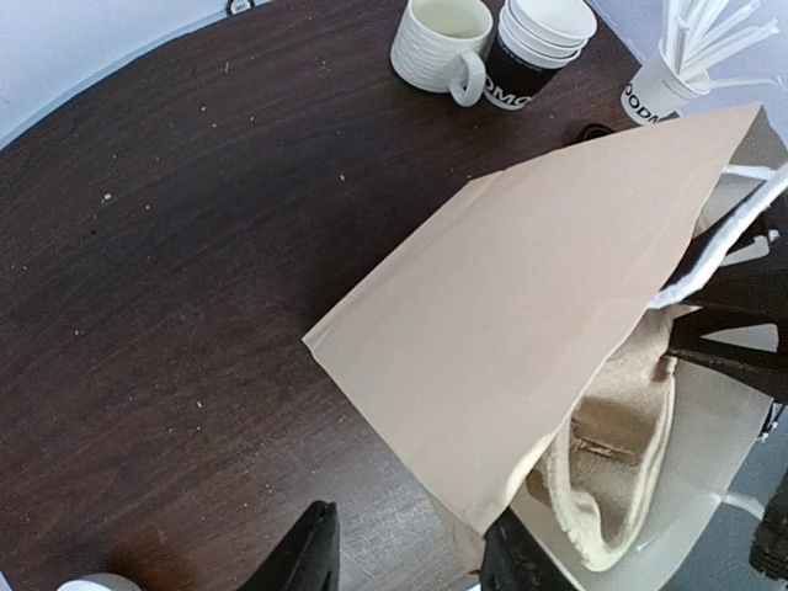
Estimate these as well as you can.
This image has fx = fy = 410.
**Question:** From the wrist camera, does the white mug at <431, 40> show up left or right of the gripper?
**Answer:** Hmm, right.

**Question:** Tell me how much farther the gripper must advance to line up with the white mug at <431, 40>.
**Answer:** Roughly 36.1 cm ahead of the tips.

**Question:** In the camera on the hand, the white mug at <431, 40> is how much up or down from the gripper center line?
**Answer:** That's 18.3 cm up, gripper frame.

